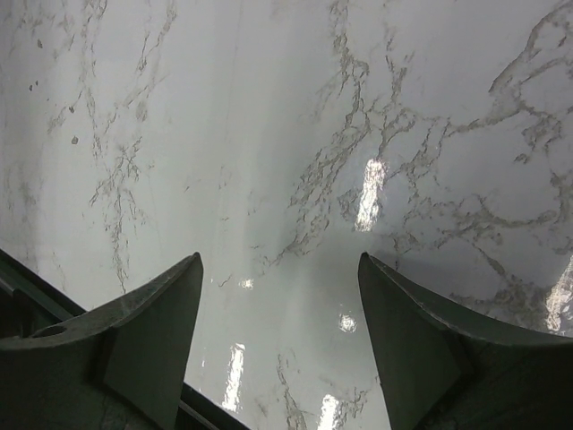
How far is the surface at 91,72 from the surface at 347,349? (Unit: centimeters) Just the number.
26.8
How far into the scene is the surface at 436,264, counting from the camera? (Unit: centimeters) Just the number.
13.7
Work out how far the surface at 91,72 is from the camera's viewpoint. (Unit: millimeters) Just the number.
265
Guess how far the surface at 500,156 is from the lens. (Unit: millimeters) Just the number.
123
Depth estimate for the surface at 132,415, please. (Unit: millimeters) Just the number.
81
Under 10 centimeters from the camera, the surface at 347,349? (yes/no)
no
